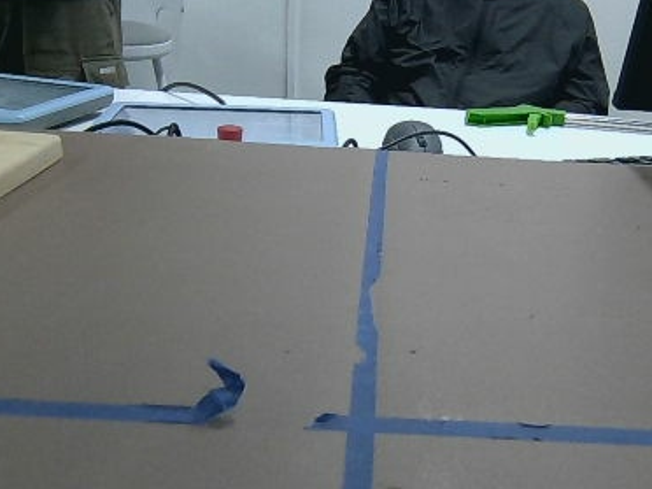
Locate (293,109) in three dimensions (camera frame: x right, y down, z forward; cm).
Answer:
(-4.3, -18.5, 112.5)

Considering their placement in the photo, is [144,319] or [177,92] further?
[177,92]

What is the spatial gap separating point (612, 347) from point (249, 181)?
30.1 cm

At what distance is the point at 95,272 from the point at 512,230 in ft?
0.82

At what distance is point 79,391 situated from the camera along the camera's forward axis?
0.32 meters

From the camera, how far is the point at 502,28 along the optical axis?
1.70 meters

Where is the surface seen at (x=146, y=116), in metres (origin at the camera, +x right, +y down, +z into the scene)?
(-0.231, -0.165, 1.080)

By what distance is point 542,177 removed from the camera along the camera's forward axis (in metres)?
0.62

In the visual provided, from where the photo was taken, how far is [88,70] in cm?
171.0

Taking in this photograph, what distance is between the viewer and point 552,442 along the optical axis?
296 millimetres

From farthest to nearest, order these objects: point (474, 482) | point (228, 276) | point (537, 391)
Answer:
1. point (228, 276)
2. point (537, 391)
3. point (474, 482)

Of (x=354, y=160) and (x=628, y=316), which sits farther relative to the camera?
(x=354, y=160)

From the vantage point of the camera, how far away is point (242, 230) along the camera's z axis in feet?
1.61

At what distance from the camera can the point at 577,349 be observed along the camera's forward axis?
364 millimetres

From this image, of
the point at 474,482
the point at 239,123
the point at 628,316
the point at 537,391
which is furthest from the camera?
the point at 239,123

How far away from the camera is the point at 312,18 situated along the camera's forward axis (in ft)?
8.39

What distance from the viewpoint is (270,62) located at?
2.62 meters

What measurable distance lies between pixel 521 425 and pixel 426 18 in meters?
1.54

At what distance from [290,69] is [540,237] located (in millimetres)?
2205

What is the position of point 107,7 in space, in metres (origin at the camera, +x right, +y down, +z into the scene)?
(-0.447, -0.488, 1.736)

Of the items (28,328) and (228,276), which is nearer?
(28,328)

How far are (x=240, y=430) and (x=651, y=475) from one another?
149 mm

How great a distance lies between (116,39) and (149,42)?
532 millimetres
